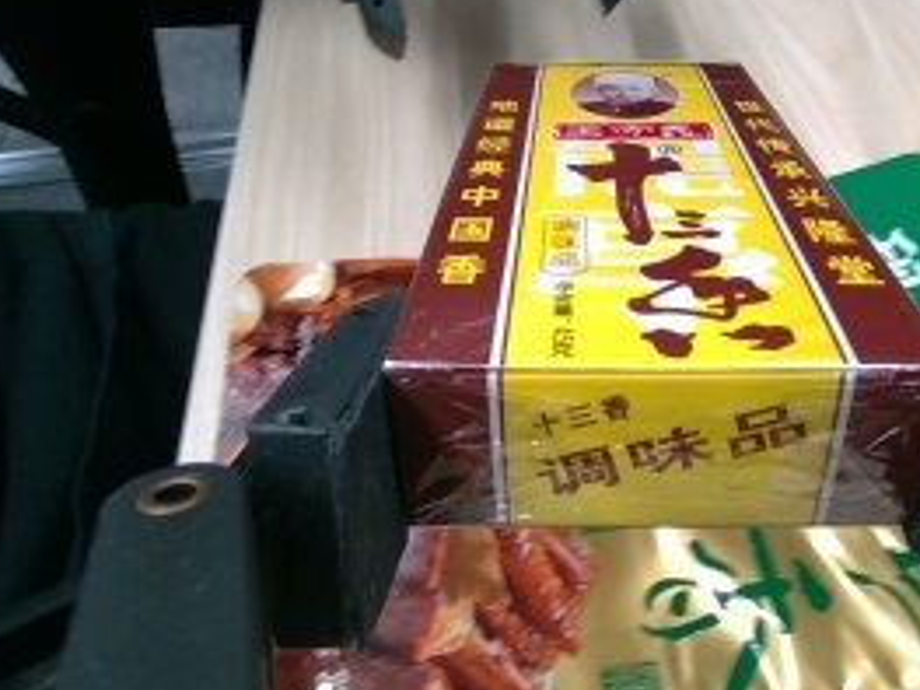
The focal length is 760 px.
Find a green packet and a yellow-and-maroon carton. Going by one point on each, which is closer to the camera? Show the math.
Green packet: at (900, 194), depth ≈ 24.2 cm
Yellow-and-maroon carton: at (669, 362), depth ≈ 7.8 cm
Depths: 7.8 < 24.2
Closer: yellow-and-maroon carton
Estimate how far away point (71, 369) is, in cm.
27.0
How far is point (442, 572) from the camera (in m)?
0.179
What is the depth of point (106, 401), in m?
0.266
